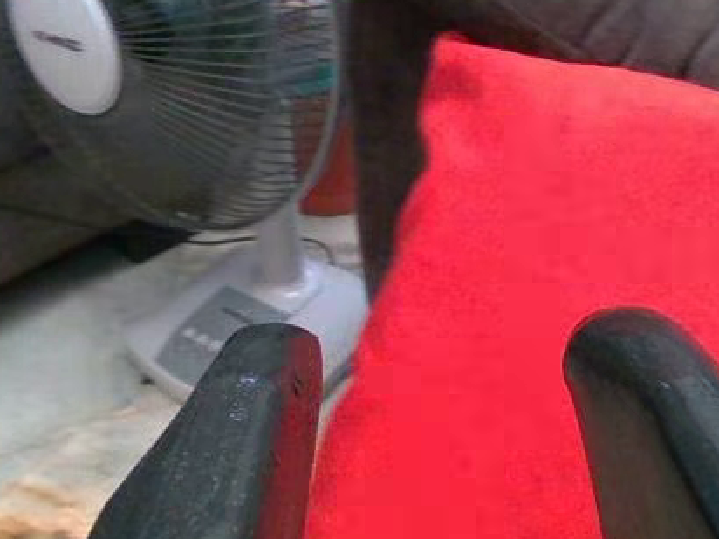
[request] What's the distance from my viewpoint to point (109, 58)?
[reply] 485 mm
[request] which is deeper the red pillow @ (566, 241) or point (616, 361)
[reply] the red pillow @ (566, 241)
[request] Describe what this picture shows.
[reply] Two dark gripper fingers reach toward a bright red cloth item resting against dark brown furniture, with an electric fan standing on a pale floor to the left.
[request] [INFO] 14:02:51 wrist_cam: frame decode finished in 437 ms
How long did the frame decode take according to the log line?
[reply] 437 ms
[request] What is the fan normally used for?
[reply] Blowing air to cool people
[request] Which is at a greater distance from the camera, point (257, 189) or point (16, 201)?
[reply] point (16, 201)
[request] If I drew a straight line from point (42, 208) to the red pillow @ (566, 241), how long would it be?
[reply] 694 mm
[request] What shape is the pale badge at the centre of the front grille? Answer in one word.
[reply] Round
